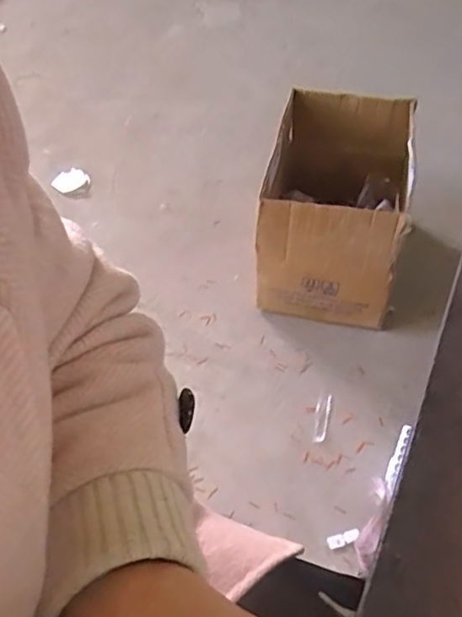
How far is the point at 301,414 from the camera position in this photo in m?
1.19

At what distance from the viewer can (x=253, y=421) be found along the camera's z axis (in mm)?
1186

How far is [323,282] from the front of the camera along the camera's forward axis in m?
1.22

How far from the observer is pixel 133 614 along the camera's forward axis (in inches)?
8.92

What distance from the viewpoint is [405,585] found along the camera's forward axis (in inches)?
12.57

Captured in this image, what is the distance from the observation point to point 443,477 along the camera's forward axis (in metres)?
0.36

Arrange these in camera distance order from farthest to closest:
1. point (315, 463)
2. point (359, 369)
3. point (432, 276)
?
point (432, 276)
point (359, 369)
point (315, 463)

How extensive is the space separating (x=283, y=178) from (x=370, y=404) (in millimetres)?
578

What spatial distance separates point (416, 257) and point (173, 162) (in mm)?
753

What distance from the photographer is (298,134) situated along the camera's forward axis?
1.39 m

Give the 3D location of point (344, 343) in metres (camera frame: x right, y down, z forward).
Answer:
(0.237, 0.073, 1.281)

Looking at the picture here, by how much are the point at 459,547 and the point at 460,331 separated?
15.7 centimetres

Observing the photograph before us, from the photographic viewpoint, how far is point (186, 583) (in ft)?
0.80

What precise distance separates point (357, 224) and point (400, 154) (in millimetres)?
311

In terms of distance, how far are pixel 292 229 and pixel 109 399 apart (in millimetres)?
877

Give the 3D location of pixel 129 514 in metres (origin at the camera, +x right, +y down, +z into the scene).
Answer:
(-0.044, 0.090, 0.265)

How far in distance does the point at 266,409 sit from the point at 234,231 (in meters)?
0.50

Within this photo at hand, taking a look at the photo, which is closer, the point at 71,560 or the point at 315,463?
the point at 71,560

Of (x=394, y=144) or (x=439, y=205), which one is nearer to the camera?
(x=394, y=144)

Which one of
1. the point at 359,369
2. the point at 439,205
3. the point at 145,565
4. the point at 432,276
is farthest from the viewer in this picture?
the point at 439,205

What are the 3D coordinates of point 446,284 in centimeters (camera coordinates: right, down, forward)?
(47.9, -5.4, 136.7)

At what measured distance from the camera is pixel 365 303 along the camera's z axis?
1.22 meters

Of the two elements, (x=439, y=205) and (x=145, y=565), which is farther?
(x=439, y=205)
